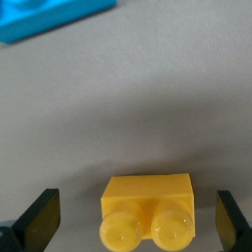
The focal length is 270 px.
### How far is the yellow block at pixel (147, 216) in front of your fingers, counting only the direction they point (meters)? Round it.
In the gripper's forward direction, the gap from the tips to the yellow block at pixel (147, 216) measures 0.01 meters.

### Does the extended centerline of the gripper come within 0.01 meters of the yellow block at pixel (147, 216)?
nope

